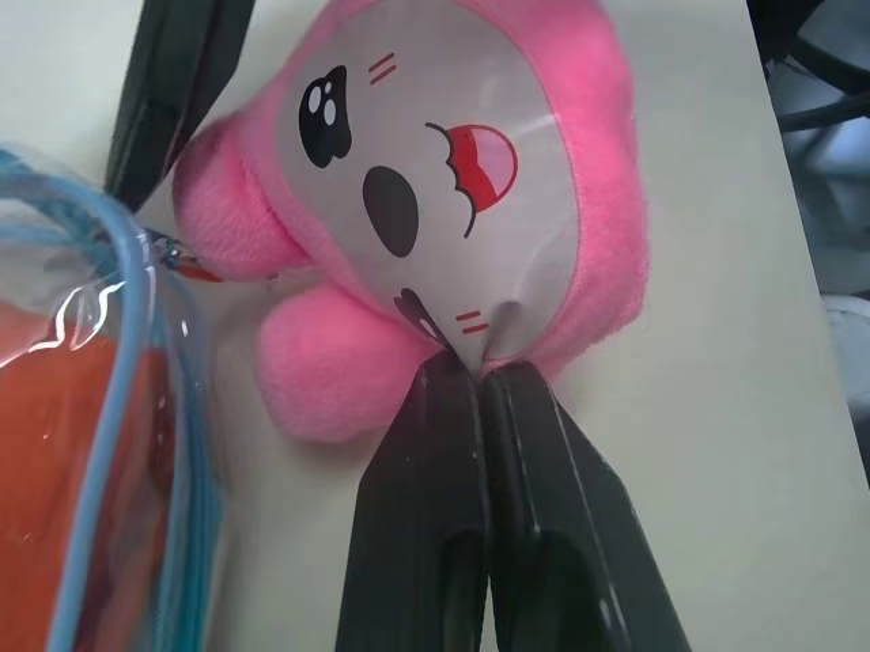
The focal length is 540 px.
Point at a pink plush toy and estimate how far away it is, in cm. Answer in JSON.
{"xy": [437, 155], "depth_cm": 9.0}
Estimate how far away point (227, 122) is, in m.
0.125
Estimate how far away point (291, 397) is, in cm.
10.9
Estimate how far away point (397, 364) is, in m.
0.107
